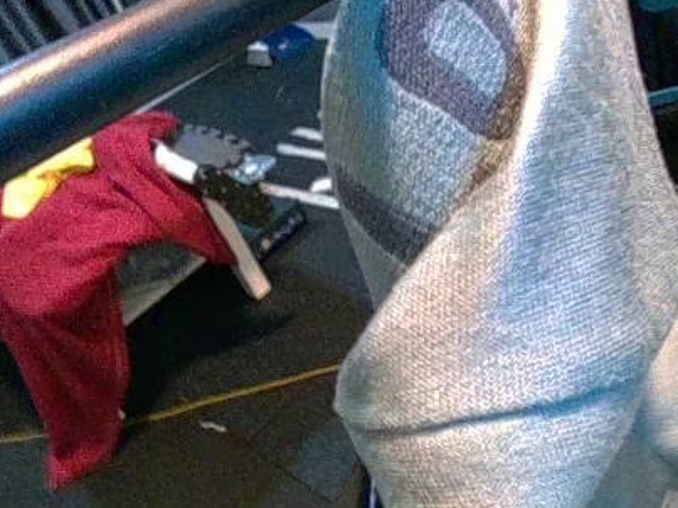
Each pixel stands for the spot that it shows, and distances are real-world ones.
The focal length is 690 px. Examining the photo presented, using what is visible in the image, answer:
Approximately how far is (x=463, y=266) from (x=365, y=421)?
0.063 feet

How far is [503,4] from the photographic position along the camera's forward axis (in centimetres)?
7.1

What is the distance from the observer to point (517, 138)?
0.068 meters

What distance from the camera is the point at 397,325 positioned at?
68 mm

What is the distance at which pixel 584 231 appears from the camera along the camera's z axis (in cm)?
6.8

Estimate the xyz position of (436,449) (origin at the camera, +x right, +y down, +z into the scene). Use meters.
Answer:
(0.009, 0.019, 0.065)

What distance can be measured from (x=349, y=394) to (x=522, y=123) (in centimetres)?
3.3

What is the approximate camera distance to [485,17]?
71 millimetres

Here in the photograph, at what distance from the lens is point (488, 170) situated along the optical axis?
2.75 inches

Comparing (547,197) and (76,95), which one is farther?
(76,95)

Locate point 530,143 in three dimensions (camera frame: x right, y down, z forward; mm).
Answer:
(19, -11, 67)

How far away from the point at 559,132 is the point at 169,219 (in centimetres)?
125.6

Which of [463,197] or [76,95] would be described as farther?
[76,95]

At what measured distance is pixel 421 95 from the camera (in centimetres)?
7.2

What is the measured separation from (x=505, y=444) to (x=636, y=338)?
0.019m

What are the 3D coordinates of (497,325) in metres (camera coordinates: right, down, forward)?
(0.015, 0.007, 0.065)

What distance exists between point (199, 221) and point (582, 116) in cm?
127.4

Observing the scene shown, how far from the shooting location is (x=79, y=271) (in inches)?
47.38

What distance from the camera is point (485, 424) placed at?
2.52 inches

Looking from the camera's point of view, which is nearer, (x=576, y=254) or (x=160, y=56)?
(x=576, y=254)
